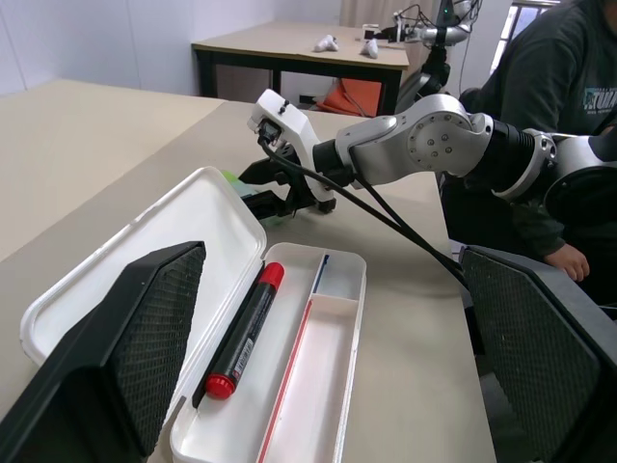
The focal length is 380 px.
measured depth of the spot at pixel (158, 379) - 2.8 inches
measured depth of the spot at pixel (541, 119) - 30.2 inches
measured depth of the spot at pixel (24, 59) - 27.5 inches
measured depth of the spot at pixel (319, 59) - 45.4 inches
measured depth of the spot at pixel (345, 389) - 9.4 inches
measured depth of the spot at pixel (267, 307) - 11.2 inches
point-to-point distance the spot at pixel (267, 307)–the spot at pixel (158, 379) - 8.4 inches
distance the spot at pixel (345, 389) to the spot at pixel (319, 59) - 43.7 inches
